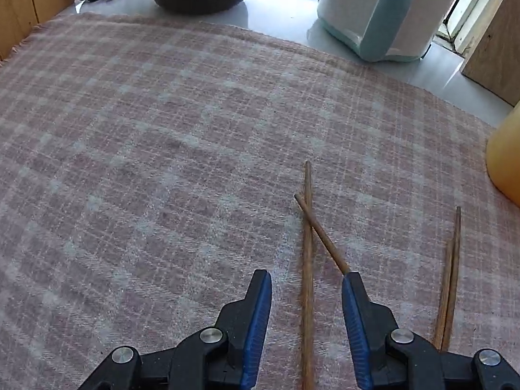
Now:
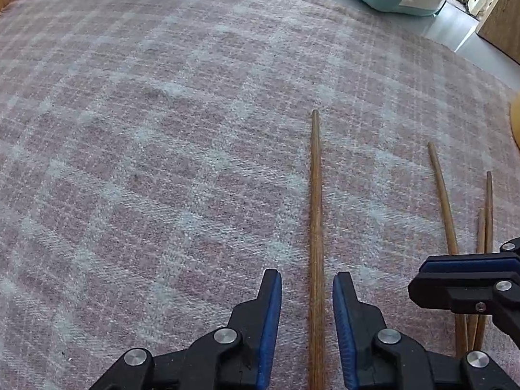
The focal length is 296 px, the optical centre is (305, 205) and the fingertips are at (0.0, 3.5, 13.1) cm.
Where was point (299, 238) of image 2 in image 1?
[294, 264]
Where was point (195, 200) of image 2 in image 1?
[212, 234]
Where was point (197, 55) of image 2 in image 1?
[210, 110]
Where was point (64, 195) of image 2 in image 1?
[103, 226]
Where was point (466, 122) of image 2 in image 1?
[440, 163]
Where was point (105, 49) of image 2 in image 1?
[129, 98]
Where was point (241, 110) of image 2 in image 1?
[247, 161]
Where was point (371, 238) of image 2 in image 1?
[350, 264]
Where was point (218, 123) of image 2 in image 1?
[229, 172]
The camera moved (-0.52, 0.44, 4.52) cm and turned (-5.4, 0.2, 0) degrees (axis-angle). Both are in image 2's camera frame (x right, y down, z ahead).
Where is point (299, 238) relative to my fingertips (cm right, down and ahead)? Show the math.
Match in image 1: (294, 264)
Lens distortion: small
Corrected for the turn = (294, 264) rotated by (5.4, -0.2, 0) degrees = (293, 235)
Parallax in x = 293 - 299 = -6 px, too small to triangulate
Depth by eye: about 15.2 cm
Right of the camera = (x - centre x) * depth / focal length = (299 - 305) * 15.2 / 296 = -0.3 cm
Down from the camera = (y - centre y) * depth / focal length = (238 - 205) * 15.2 / 296 = 1.7 cm
From the fingertips = (right, down, depth) - fingertips = (-0.3, 1.7, 15.2) - (0.0, 3.5, 13.1) = (-0.3, -1.8, 2.1) cm
Between the fingers? no
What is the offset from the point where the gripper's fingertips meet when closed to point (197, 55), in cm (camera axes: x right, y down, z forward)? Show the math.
Match in image 1: (210, 110)
Lens distortion: too large to triangulate
Depth by eye: about 18.5 cm
Right of the camera: about -7.8 cm
Down from the camera: about -10.9 cm
From the fingertips = (right, down, depth) - fingertips = (-7.8, -10.9, 18.5) - (0.0, 3.5, 13.1) = (-7.8, -14.4, 5.4) cm
Between the fingers? no
